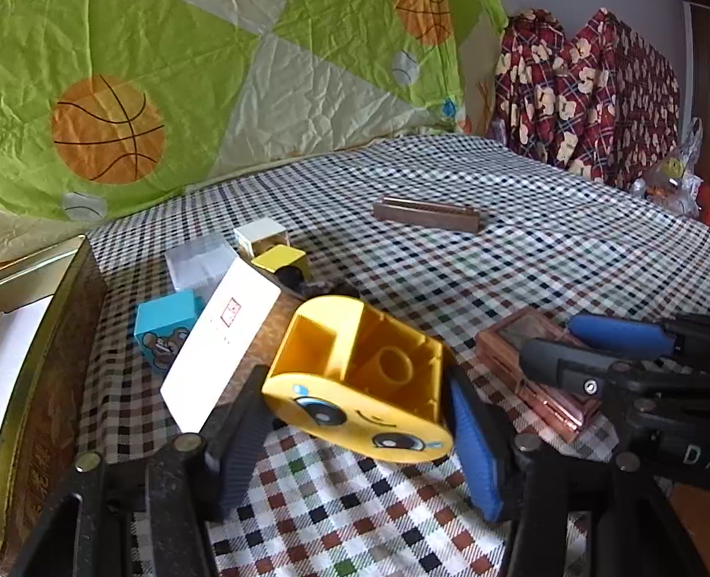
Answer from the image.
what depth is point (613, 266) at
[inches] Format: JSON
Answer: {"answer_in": 9.4}
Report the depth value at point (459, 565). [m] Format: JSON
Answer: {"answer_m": 0.094}
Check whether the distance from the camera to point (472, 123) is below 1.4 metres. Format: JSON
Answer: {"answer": true}
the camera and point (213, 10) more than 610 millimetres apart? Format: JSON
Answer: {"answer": false}
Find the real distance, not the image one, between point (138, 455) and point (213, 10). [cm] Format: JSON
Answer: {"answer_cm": 50.1}
